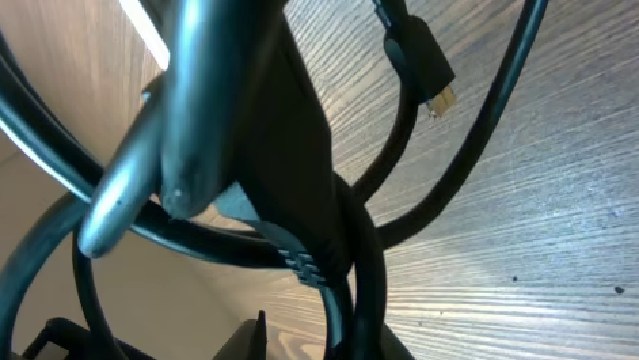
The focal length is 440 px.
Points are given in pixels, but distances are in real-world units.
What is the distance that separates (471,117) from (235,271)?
1.510 ft

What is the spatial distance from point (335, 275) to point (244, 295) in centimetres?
59.1

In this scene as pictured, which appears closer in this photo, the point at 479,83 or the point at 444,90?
the point at 444,90

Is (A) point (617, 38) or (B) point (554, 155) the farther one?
(B) point (554, 155)

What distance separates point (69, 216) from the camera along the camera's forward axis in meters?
0.070

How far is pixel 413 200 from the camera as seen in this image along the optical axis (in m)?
0.240

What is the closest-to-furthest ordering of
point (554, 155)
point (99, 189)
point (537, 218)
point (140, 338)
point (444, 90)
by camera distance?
point (99, 189) < point (444, 90) < point (554, 155) < point (537, 218) < point (140, 338)

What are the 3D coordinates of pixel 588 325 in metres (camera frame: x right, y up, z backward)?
(0.131, -0.071, -0.214)

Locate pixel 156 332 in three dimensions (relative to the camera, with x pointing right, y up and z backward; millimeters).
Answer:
(-265, -247, -712)

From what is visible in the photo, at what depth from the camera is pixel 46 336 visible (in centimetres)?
16.5

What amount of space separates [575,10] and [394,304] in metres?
0.254

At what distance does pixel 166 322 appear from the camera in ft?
2.365

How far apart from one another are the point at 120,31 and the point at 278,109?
13.44 inches

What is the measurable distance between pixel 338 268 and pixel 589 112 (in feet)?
0.391

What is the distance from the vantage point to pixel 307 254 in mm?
71

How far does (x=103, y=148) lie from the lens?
0.635 metres

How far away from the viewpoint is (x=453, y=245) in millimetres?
242

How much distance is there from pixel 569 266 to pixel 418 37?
5.50 inches

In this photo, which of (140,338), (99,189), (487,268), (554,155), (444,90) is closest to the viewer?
(99,189)

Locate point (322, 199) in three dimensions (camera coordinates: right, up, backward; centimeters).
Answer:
(0.0, -0.3, -7.0)

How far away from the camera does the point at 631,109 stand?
13.8 centimetres

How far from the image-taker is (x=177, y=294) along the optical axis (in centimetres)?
73.8

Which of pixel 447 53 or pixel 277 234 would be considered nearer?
pixel 277 234
